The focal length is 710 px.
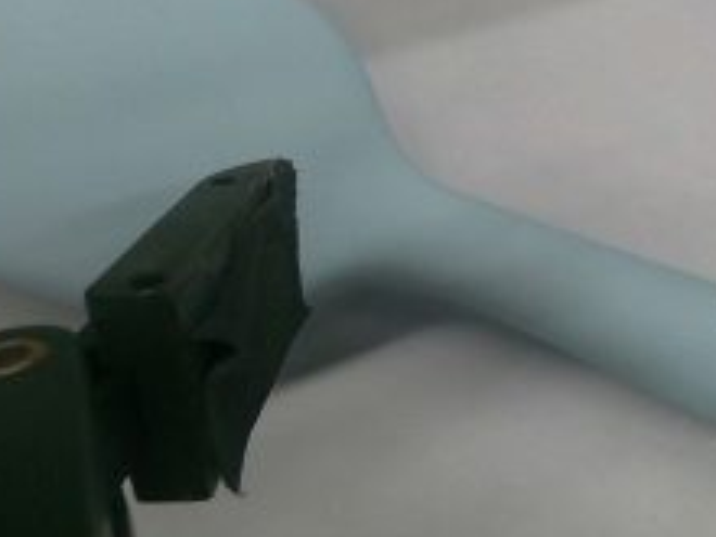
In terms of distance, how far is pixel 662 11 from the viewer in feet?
0.594

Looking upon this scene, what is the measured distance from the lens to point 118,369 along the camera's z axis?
8.0 centimetres

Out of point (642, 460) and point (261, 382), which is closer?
point (261, 382)

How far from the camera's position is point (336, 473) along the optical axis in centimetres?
15.6

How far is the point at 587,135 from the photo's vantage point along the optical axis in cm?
17.3

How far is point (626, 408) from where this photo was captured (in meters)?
0.160

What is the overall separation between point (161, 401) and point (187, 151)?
0.195 ft

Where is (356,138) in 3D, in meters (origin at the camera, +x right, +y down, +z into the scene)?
(0.000, -0.025, 0.136)

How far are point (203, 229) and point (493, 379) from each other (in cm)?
9.1

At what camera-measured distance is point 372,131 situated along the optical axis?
13.8cm

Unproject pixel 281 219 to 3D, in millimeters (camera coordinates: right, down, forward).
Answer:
(-10, -7, 104)

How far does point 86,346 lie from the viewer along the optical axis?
0.081 metres

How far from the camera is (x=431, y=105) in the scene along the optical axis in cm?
17.3

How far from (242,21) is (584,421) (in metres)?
0.112

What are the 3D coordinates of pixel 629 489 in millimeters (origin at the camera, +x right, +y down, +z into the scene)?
(63, 52, 157)

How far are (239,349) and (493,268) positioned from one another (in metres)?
0.062

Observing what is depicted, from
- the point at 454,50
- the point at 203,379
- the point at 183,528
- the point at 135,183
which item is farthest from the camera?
the point at 454,50

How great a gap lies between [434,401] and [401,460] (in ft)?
0.048

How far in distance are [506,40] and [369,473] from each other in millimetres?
111

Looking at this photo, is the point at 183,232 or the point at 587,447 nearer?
the point at 183,232

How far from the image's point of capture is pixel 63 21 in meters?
0.128

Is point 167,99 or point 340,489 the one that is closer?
point 167,99

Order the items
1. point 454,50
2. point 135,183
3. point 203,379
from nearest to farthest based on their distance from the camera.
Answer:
1. point 203,379
2. point 135,183
3. point 454,50
